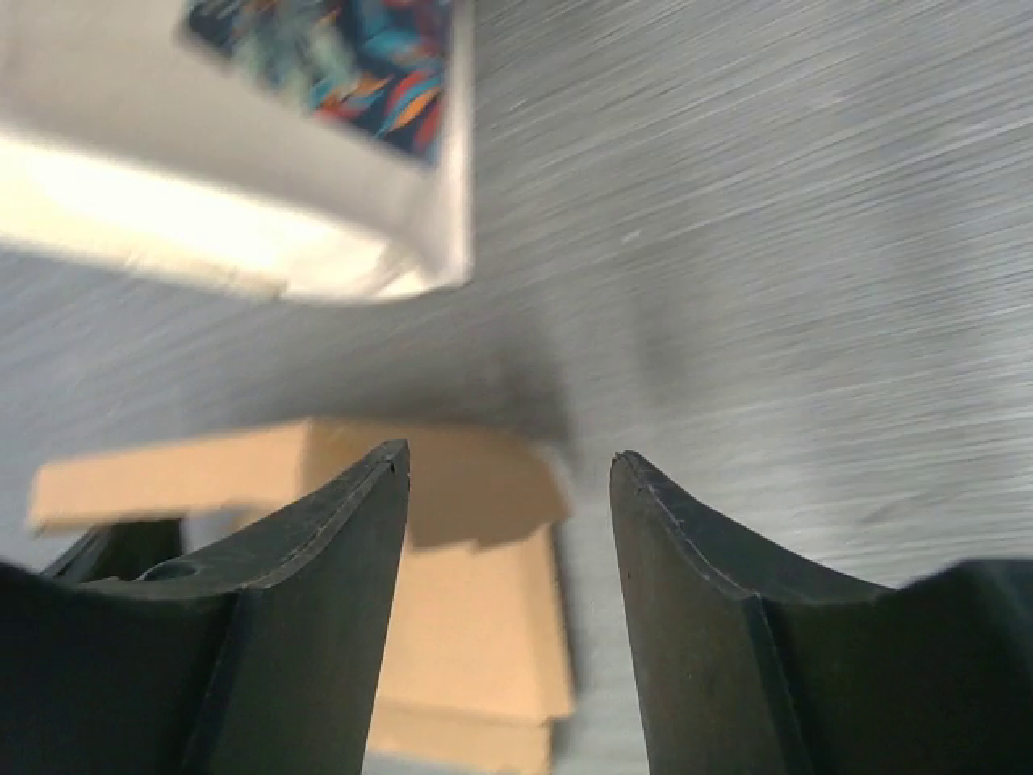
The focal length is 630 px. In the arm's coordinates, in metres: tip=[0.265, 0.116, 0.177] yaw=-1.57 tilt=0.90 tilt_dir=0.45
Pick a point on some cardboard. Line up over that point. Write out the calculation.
Cardboard: at (475, 690)
Spot straight below the gripper: (681, 398)
Offset right in the image ≈ -0.113 m
Offset up in the image ≈ -0.176 m
Image right, in the arm's axes = (cos(yaw), sin(yaw)) = (cos(-1.57), sin(-1.57)) = (0.001, -1.000)
Image up, in the arm's axes = (-sin(yaw), cos(yaw)) = (1.000, 0.001)
Move = offset right · image right + offset up · image up = -0.113 · (0.001, -1.000) + (-0.176) · (1.000, 0.001) = (-0.176, 0.113) m
Target = tip + move = (0.265, 0.116) + (-0.176, 0.113) = (0.089, 0.229) m
Length of the move = √((-0.176)² + 0.113²) = 0.209 m
Lined up before moving (within 0.02 m)? 0.209 ≥ 0.02, so no
